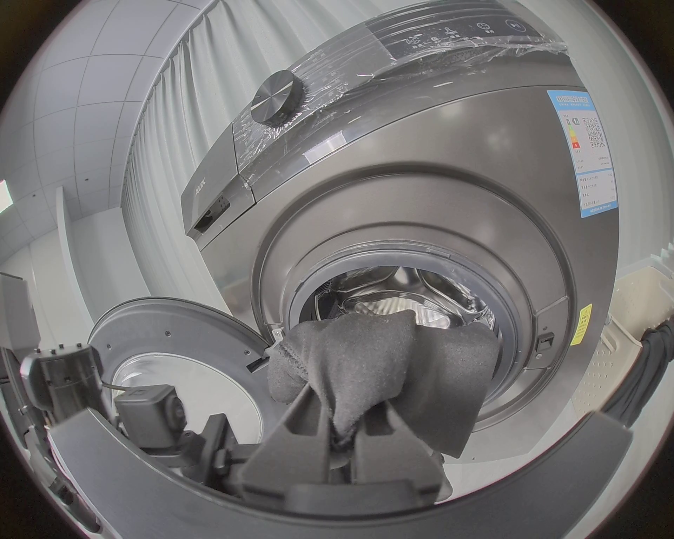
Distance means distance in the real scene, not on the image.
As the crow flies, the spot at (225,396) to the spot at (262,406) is 7 cm.
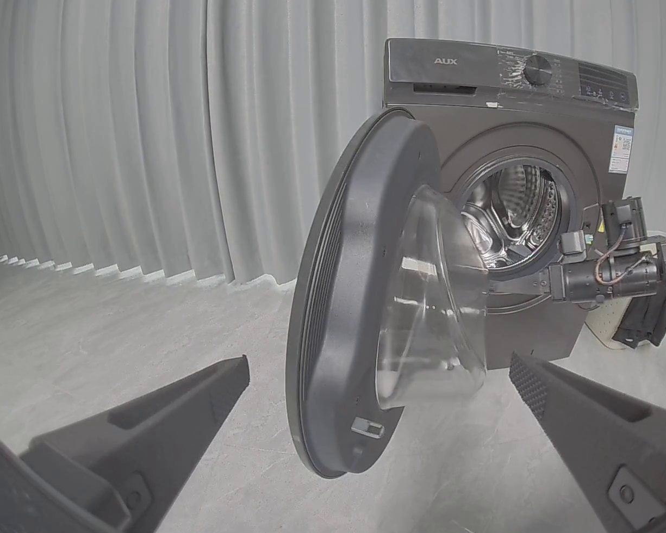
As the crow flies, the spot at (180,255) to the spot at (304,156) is 76 cm.
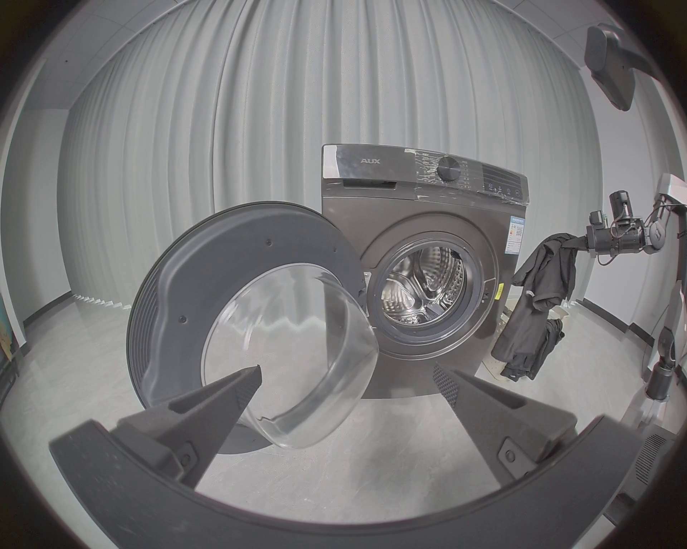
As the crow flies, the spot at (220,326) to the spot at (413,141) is 109 cm.
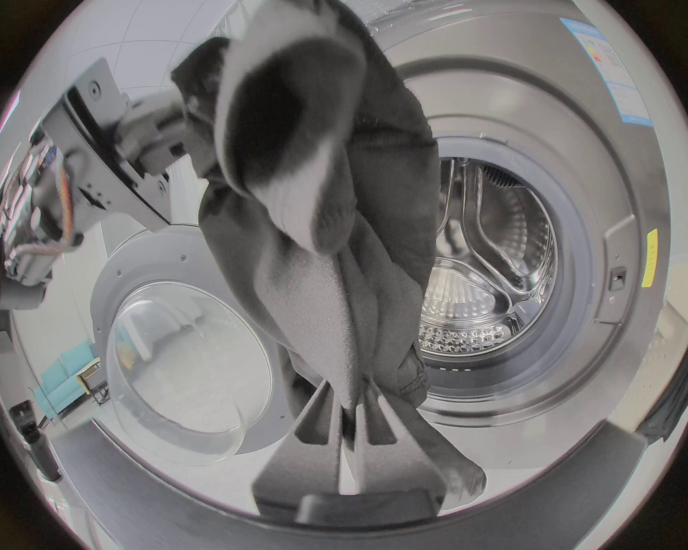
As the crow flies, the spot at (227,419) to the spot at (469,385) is 41 cm.
